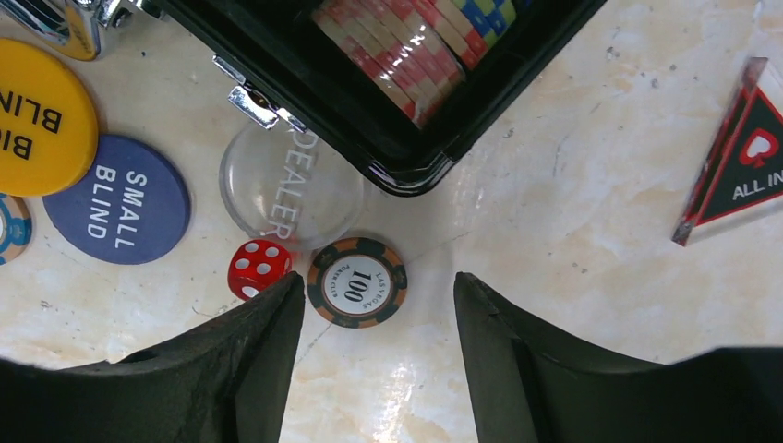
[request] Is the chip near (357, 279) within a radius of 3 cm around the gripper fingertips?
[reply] yes
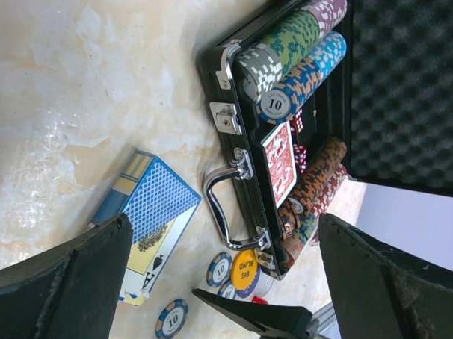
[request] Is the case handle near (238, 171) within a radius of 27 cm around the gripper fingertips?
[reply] yes
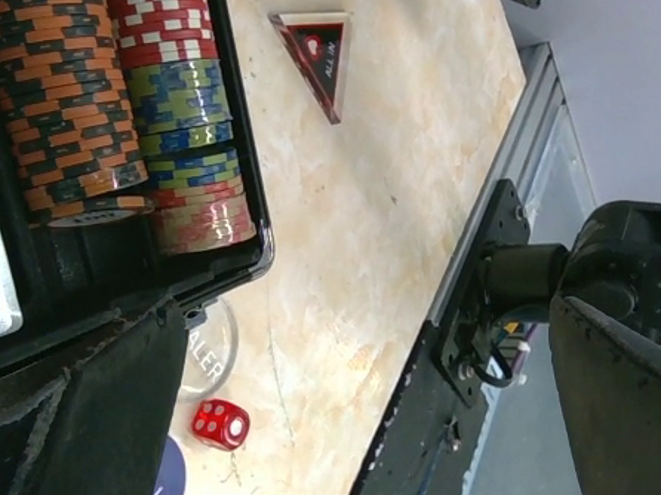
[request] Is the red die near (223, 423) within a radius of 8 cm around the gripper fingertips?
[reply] no
